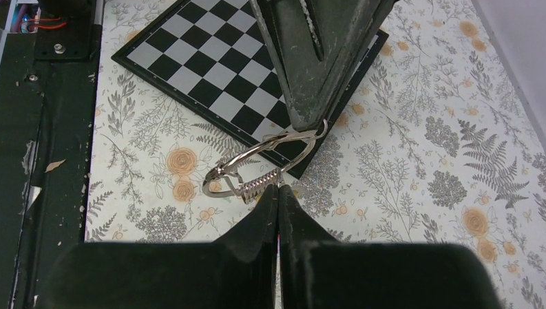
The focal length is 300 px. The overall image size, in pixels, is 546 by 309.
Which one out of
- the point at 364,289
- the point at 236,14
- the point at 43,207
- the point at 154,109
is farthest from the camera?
the point at 236,14

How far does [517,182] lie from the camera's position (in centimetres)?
45.9

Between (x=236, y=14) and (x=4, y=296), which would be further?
(x=236, y=14)

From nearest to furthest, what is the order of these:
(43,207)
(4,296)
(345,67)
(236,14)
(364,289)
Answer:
(364,289) < (345,67) < (4,296) < (43,207) < (236,14)

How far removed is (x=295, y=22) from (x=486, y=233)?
1.451 feet

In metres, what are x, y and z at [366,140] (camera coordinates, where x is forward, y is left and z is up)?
(0.451, -0.143, 0.021)

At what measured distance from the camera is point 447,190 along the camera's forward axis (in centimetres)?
43.7

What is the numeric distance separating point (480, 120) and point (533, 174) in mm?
119

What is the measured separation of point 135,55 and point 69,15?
12.7cm

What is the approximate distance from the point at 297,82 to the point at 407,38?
0.493 meters

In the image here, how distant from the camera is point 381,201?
418 millimetres

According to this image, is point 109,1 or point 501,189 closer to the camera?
point 501,189

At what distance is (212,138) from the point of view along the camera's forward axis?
1.384ft

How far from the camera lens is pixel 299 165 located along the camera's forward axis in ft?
1.309

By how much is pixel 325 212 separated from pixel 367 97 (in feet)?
0.676

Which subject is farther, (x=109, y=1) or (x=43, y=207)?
(x=109, y=1)

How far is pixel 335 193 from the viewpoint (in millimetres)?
414

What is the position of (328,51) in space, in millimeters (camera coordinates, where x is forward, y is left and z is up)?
(141, -26, 49)

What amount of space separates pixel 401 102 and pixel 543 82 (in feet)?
0.895

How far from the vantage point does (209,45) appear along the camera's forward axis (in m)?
0.453

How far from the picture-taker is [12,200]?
35.7 cm

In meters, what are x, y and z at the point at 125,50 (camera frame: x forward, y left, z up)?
(0.432, 0.213, 0.150)

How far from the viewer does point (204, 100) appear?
0.419m
